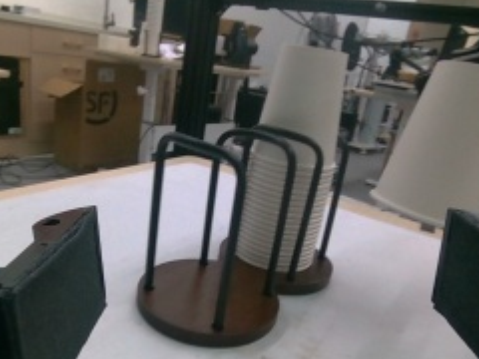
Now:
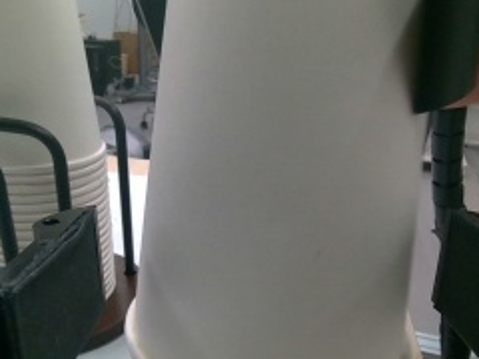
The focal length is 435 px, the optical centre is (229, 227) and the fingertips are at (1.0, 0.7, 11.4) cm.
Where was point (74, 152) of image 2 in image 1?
[324, 162]
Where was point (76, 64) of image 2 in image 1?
[337, 103]
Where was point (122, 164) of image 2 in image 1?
[339, 183]
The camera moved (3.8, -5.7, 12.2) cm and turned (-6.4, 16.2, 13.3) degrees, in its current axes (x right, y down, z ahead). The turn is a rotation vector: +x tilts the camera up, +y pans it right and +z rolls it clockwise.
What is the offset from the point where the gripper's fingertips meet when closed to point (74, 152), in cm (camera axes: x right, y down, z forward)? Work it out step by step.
Same point in image 1: (324, 162)
Lens distortion: small
With the camera's turn undone = (324, 162) rotated by (6.4, -16.2, -13.3) degrees = (178, 107)
Disparity in x = 178 − 74 = 104 px
Pixels from centre = 178 − 229 = -51 px
Depth = (focal length × move right − pixels from centre × move ahead) ÷ disparity = (435 × 3.8 − (-51) × 12.2) ÷ 104 = (1653 − (-622.2)) ÷ 104 = 2275.2 ÷ 104 = 21.9 cm
Right of the camera = (x − centre x) × depth ÷ focal length = (74 − 229) × 21.9 ÷ 435 = -7.8 cm
Down from the camera = (y − centre y) × depth ÷ focal length = (152 − 227) × 21.9 ÷ 435 = -3.8 cm
From the fingertips = (right, down, depth) − fingertips = (-7.8, -3.8, 21.9) − (1.0, 0.7, 11.4) = (-8.8, -4.5, 10.5) cm
Between the fingers? no
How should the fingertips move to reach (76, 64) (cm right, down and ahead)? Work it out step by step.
Same point in image 1: (337, 103)
Lens distortion: small
With the camera's turn undone = (337, 103) rotated by (6.4, -16.2, -13.3) degrees = (177, 44)
Disparity in x = 177 − 76 = 101 px
Pixels from centre = 177 − 229 = -52 px
Depth = (focal length × move right − pixels from centre × move ahead) ÷ disparity = (435 × 3.8 − (-52) × 12.2) ÷ 101 = (1653 − (-634.4)) ÷ 101 = 2287.4 ÷ 101 = 22.6 cm
Right of the camera = (x − centre x) × depth ÷ focal length = (76 − 229) × 22.6 ÷ 435 = -7.9 cm
Down from the camera = (y − centre y) × depth ÷ focal length = (64 − 227) × 22.6 ÷ 435 = -8.5 cm
From the fingertips = (right, down, depth) − fingertips = (-7.9, -8.5, 22.6) − (1.0, 0.7, 11.4) = (-8.9, -9.2, 11.2) cm
Between the fingers? no
